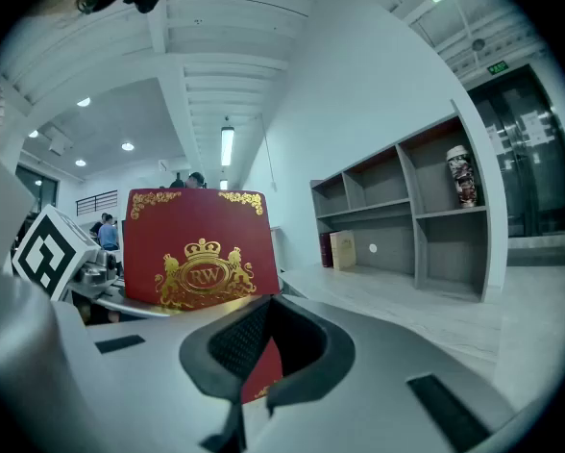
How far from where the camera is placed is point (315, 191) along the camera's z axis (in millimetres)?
980

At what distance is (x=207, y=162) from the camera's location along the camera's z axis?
2.874 metres

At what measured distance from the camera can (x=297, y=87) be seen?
1.062 meters

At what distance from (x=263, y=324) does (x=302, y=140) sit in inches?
55.18

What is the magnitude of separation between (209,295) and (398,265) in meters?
0.804

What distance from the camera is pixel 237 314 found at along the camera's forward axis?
0.077 metres

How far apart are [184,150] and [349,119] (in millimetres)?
2538

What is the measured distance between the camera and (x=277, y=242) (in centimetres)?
210.4

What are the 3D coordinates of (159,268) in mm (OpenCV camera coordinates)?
(-131, 47, 125)

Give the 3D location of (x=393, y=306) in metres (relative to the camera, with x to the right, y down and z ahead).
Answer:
(0.352, 0.254, 0.366)

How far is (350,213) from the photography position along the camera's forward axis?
0.831 m

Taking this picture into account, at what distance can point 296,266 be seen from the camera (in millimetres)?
1660

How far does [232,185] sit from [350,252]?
12.612 feet

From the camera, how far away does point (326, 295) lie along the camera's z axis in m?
0.549

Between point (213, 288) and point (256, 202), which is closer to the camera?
point (213, 288)

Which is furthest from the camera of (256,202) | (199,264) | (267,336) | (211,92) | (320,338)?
(211,92)

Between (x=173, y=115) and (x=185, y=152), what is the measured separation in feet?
2.947

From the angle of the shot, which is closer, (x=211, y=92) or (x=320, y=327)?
(x=320, y=327)

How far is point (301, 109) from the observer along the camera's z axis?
3.603 feet

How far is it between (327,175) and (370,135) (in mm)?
417

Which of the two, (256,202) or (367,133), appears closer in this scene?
(256,202)

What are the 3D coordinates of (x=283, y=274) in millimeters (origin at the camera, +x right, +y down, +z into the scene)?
(10, 308, 907)

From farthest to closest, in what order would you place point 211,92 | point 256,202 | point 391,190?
point 211,92 > point 391,190 > point 256,202
